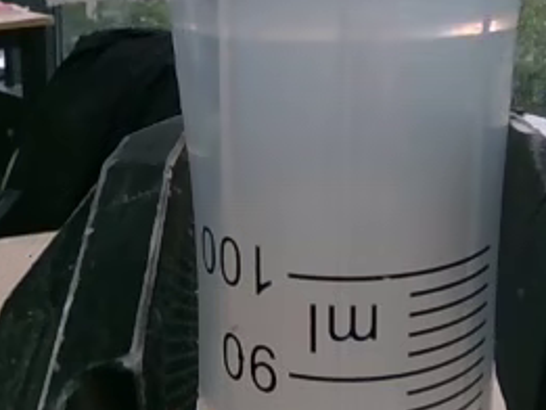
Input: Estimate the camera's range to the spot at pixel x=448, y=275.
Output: 8.1 centimetres.
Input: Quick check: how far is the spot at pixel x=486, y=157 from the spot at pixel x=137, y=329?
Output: 3.7 centimetres.
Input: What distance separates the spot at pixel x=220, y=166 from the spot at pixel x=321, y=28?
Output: 1.7 centimetres.
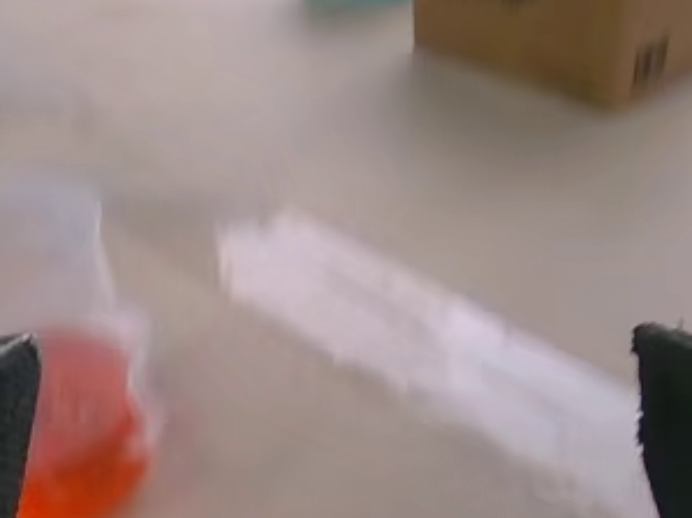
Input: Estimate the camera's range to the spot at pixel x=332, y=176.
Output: 40.2 centimetres.
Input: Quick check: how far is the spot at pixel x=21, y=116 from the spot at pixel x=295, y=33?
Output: 16.3 centimetres.
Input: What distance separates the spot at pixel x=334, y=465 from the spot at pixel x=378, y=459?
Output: 1.3 centimetres.
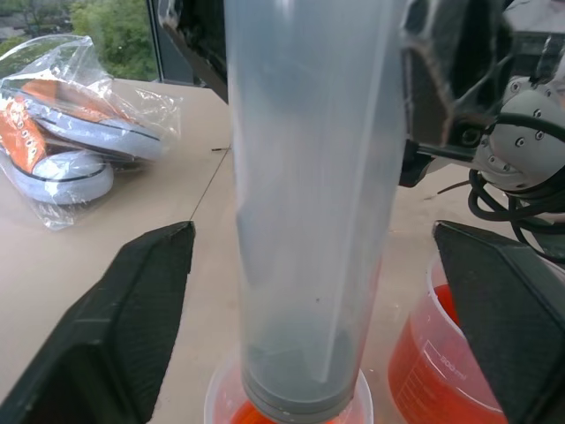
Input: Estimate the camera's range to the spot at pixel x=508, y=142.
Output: 21.8 centimetres.
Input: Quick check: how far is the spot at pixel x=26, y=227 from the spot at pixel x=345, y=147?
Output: 37.1 centimetres.
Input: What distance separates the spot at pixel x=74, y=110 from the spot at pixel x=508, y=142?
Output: 40.2 centimetres.
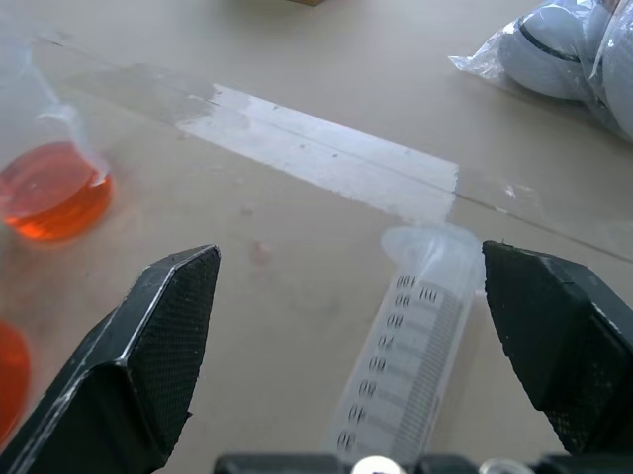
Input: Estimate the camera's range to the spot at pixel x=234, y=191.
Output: 21.3 centimetres.
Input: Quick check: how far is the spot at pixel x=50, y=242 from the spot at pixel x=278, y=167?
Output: 12.7 centimetres.
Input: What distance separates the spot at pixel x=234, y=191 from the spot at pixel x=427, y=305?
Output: 11.8 centimetres.
